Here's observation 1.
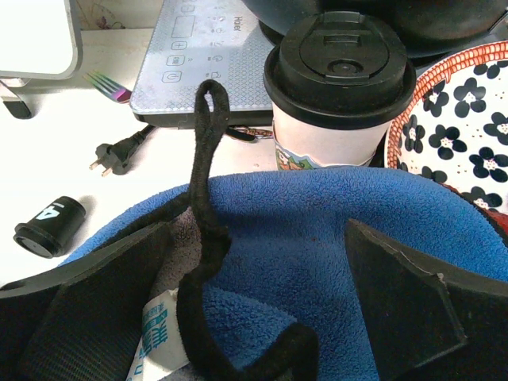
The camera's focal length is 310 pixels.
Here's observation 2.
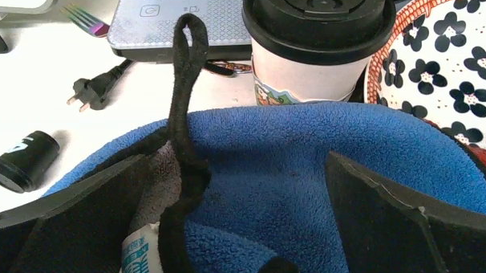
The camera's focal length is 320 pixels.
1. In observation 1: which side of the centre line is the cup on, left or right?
right
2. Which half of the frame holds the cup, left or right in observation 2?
right
